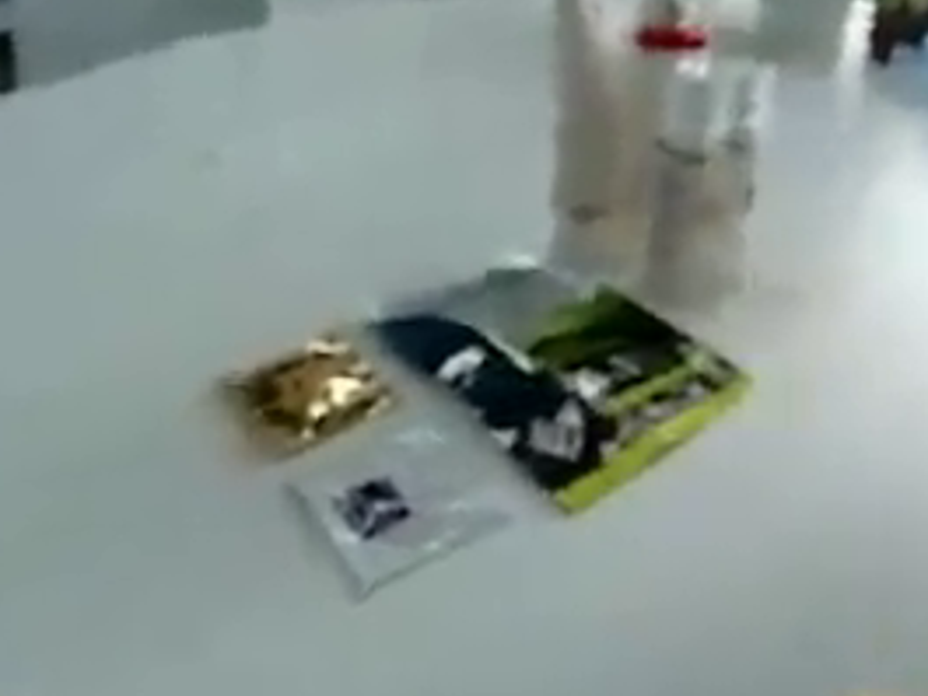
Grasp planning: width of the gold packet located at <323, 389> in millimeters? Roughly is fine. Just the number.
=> 61
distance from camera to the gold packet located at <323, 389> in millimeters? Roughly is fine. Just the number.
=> 328
